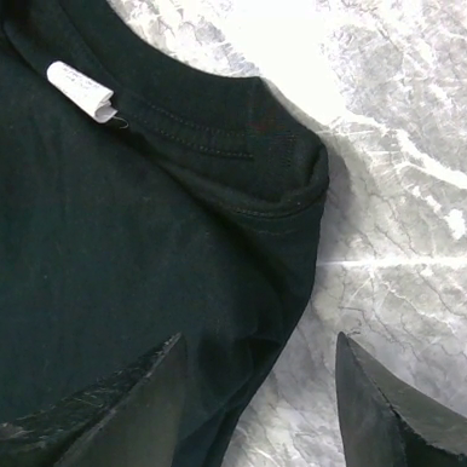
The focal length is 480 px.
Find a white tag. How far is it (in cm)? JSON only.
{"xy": [85, 91], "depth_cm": 18.0}
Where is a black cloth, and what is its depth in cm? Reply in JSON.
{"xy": [55, 241], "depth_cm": 21.4}
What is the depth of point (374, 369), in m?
0.11
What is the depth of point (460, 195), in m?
0.14
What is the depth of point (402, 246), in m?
0.16
